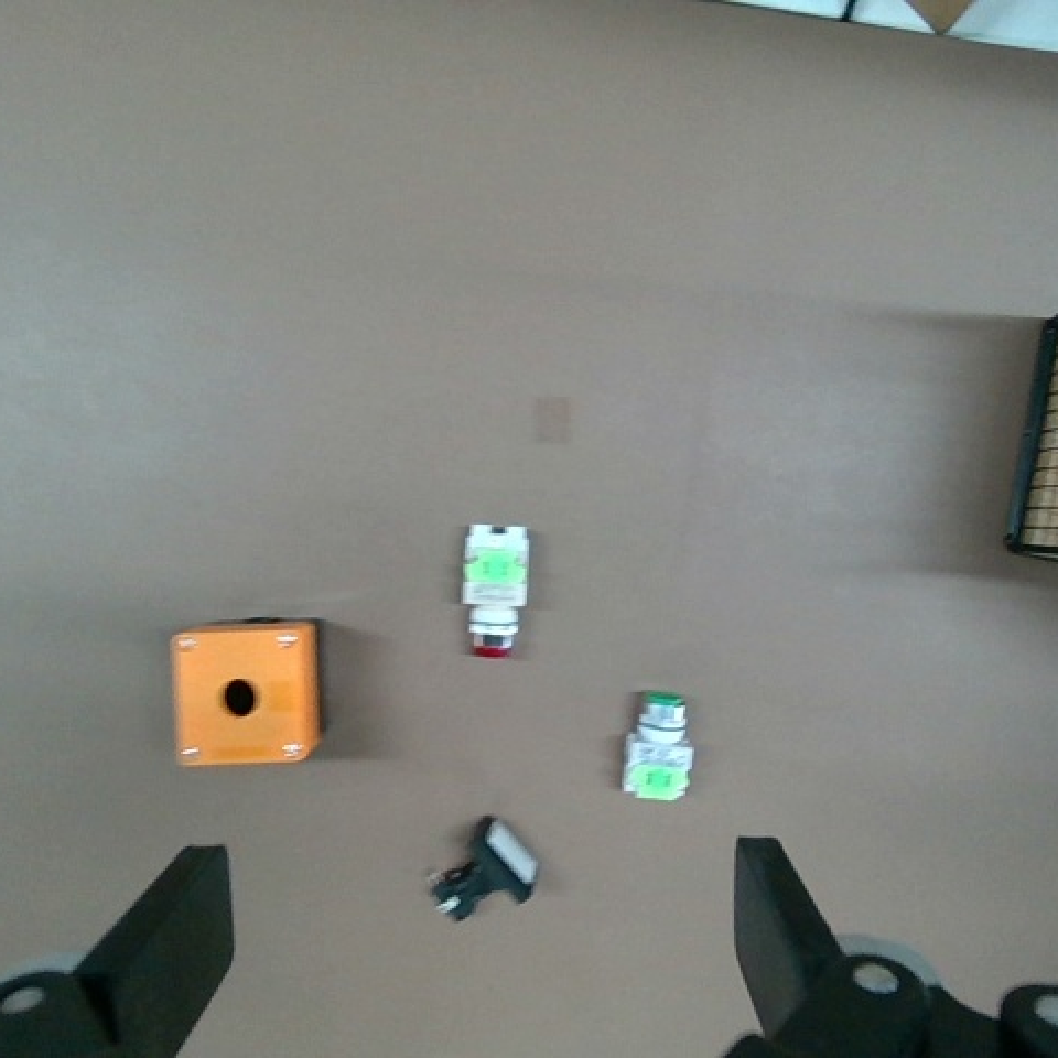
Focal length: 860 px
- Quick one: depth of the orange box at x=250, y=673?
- Roughly 488 mm.
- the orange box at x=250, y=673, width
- I'd say 80 mm.
